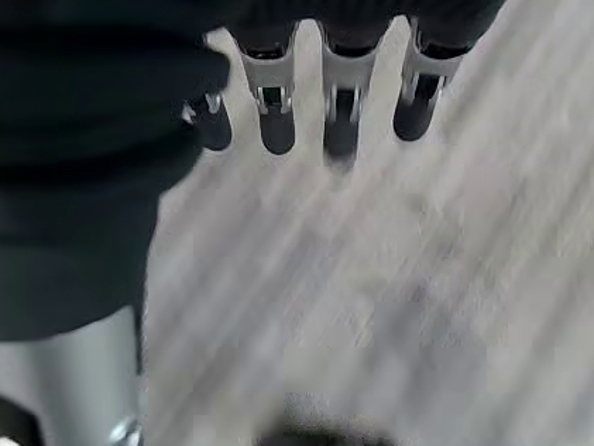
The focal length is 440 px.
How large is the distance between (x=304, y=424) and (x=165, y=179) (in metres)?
0.567

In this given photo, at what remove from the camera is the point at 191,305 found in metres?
0.604

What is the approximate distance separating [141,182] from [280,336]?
553 mm

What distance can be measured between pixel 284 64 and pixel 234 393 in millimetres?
513

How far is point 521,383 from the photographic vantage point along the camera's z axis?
1.827 ft

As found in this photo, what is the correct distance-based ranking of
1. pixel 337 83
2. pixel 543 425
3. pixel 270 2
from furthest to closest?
pixel 543 425 > pixel 337 83 > pixel 270 2

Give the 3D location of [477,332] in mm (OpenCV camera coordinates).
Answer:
(237, 143, 571)

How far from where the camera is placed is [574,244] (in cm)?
58.3

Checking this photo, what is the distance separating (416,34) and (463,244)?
1.660 feet

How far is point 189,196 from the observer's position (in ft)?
2.074

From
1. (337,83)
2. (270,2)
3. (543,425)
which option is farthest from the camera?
(543,425)

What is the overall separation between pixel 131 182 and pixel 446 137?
0.620m

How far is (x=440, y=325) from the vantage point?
1.887 feet

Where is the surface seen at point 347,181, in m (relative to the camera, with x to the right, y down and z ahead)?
(0.071, -0.057, 0.619)

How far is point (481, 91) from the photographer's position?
631 mm

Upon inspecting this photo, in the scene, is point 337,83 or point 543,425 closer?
point 337,83

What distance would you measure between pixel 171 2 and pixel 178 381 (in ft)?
1.970

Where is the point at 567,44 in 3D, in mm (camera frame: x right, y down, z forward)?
(377, -247, 635)

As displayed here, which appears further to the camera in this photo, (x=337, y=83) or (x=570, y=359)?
(x=570, y=359)

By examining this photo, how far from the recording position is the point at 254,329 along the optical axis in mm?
591

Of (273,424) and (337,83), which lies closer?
(337,83)

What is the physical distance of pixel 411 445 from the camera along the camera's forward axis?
0.551 m

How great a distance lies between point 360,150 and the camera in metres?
0.626
